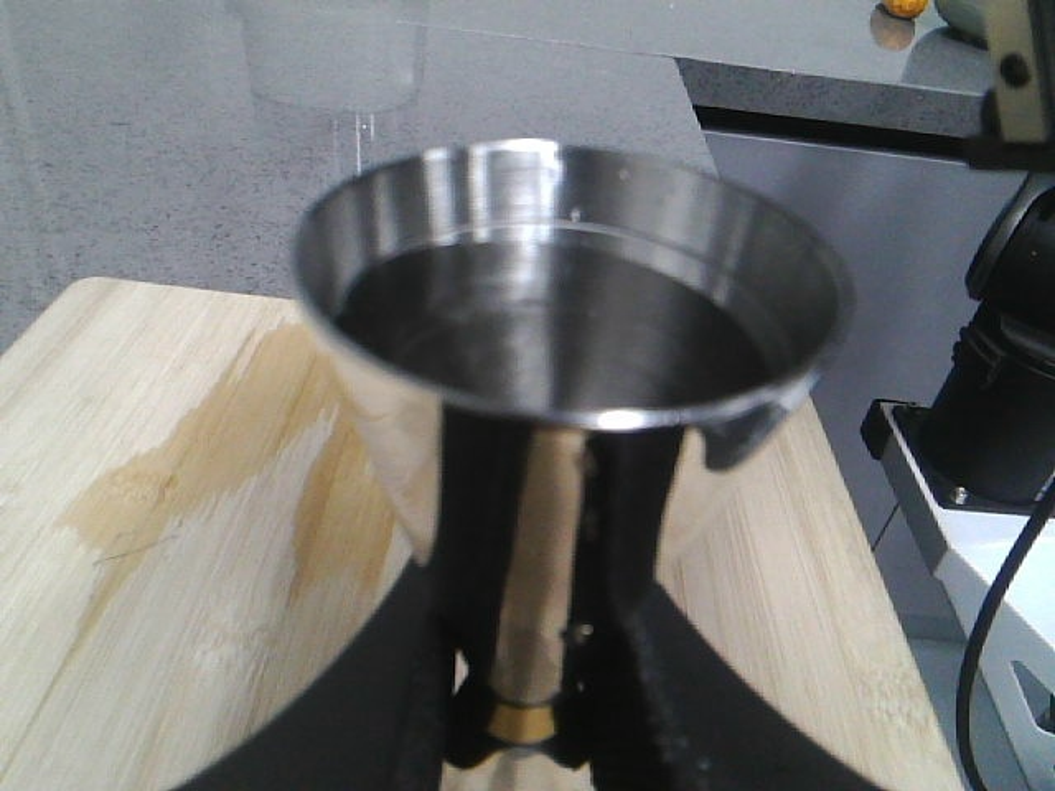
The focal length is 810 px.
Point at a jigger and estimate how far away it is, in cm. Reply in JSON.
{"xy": [566, 330], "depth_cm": 11.5}
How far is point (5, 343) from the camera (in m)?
0.30
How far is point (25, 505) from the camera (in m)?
0.22
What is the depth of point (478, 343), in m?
0.11
